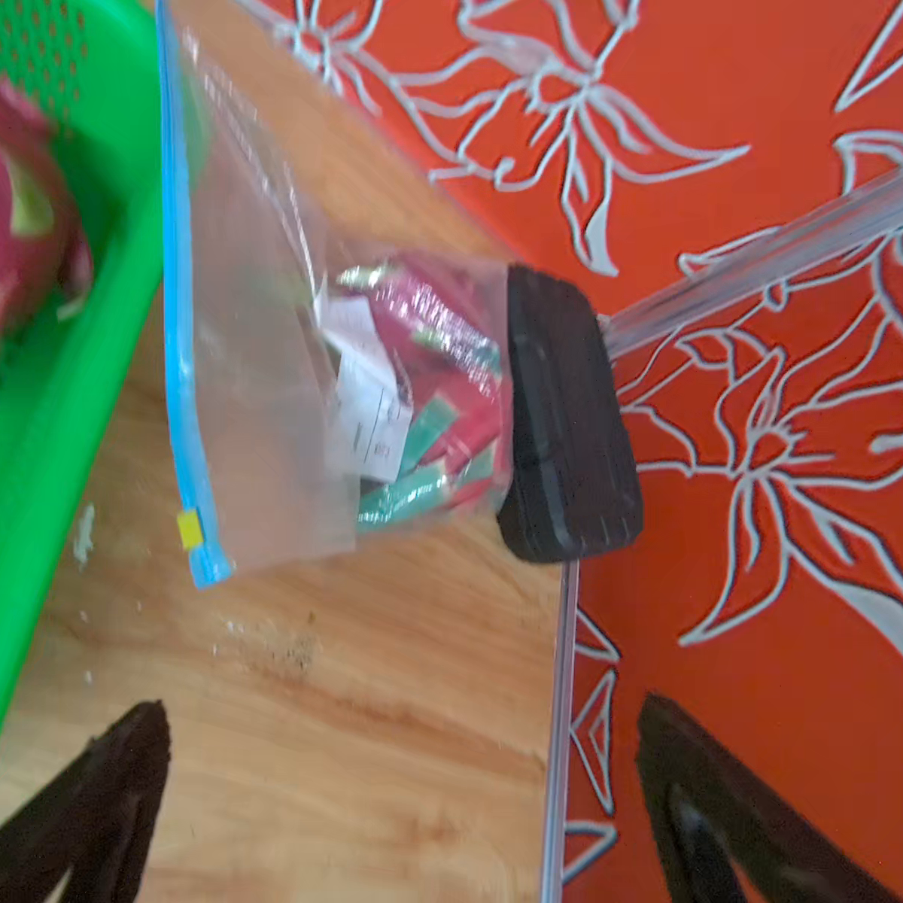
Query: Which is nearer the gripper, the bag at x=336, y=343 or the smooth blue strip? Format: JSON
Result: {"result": "smooth blue strip"}
